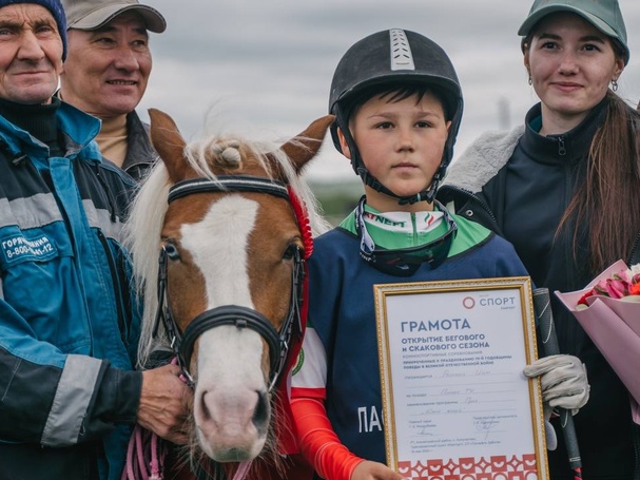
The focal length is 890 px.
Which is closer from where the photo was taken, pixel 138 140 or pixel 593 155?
pixel 593 155

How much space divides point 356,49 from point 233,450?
1597 mm

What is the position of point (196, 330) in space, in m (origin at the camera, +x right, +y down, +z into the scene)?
(-0.37, 0.27, 2.68)

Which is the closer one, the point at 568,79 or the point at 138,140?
the point at 568,79

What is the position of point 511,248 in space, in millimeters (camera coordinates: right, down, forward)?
(669, 29, 3117)

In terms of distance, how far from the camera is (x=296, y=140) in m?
3.24

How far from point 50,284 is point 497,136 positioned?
210cm

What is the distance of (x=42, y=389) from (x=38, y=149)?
88cm

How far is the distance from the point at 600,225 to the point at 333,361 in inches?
47.8

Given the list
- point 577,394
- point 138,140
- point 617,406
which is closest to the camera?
point 577,394

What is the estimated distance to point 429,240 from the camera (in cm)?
307

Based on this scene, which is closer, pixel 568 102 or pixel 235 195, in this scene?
pixel 235 195

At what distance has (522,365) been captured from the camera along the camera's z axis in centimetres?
283

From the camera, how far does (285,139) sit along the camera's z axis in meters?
3.26

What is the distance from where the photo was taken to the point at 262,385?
2564 mm

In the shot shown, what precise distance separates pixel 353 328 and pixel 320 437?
379mm

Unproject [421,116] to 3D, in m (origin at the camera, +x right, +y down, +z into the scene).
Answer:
(0.36, -0.44, 3.16)

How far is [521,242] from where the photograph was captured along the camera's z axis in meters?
3.58

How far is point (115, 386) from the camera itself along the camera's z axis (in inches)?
109

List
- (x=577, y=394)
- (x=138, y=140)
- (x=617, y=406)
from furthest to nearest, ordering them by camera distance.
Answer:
(x=138, y=140), (x=617, y=406), (x=577, y=394)

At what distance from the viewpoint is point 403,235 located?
307cm

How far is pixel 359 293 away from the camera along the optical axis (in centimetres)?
297

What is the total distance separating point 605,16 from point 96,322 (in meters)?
2.35
